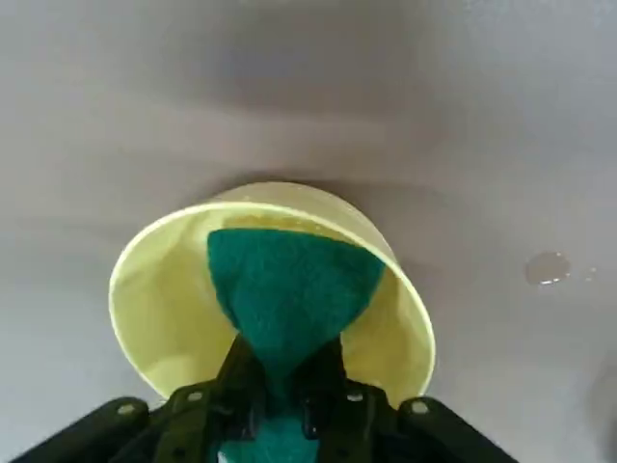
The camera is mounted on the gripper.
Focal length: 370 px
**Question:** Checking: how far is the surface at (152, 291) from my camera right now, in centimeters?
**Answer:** 15.2 cm

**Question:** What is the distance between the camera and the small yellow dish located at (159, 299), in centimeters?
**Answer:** 15.7 cm

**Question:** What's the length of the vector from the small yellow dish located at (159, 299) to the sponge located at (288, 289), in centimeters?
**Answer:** 6.5 cm

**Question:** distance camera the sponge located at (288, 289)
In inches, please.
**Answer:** 4.9 in

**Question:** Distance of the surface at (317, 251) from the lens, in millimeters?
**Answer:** 128 mm

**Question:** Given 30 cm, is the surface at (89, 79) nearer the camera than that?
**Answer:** yes

